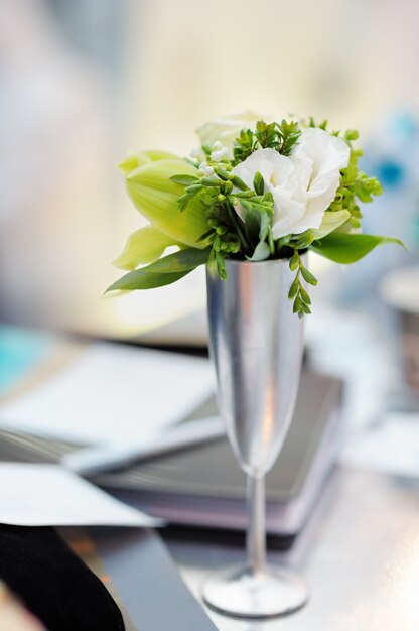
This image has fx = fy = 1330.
range the silver goblet vase near (254, 416) to the goblet stem near (256, 524): 0.07 m
point-to-point distance the green leaf near (350, 246)–the goblet base near (255, 592): 0.21 m
object width the floral bouquet near (249, 202): 0.14 m
